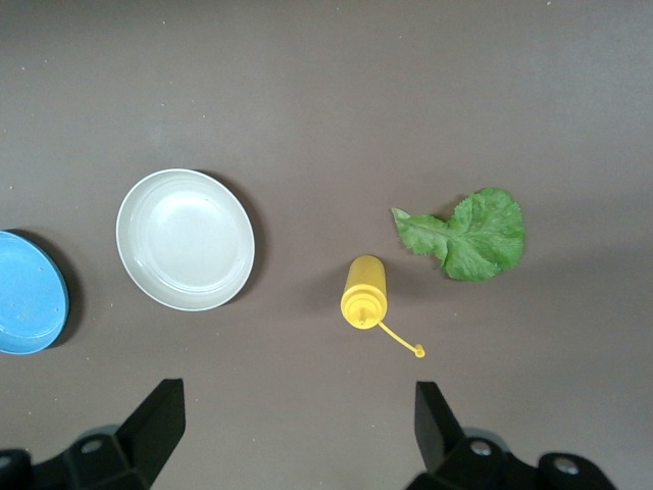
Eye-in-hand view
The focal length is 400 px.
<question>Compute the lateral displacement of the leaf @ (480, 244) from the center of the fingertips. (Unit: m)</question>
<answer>0.205 to the right</answer>
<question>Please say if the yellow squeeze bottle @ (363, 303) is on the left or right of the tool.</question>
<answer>right</answer>
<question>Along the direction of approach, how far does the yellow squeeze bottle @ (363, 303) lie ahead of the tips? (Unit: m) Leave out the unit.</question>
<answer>0.226</answer>
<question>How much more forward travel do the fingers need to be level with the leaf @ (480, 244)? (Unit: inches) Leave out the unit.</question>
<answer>13.3</answer>
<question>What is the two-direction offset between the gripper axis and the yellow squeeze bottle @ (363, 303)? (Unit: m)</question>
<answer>0.047 to the right / 0.023 down</answer>
